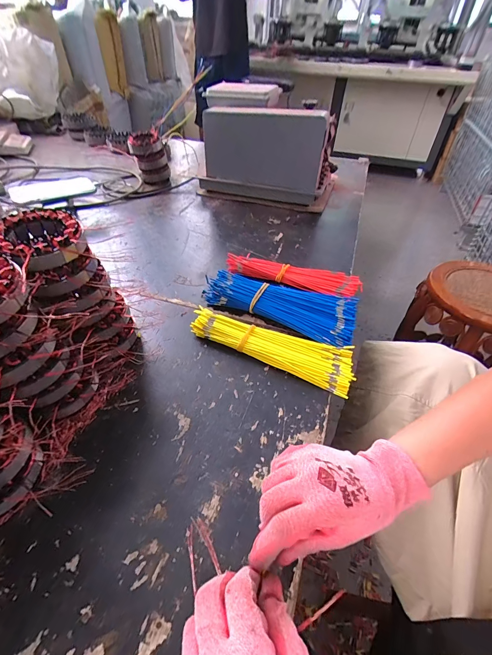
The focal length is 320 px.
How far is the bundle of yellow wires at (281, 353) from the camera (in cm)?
46.7
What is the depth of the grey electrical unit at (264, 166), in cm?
81.0
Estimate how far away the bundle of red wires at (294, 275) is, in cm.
59.2
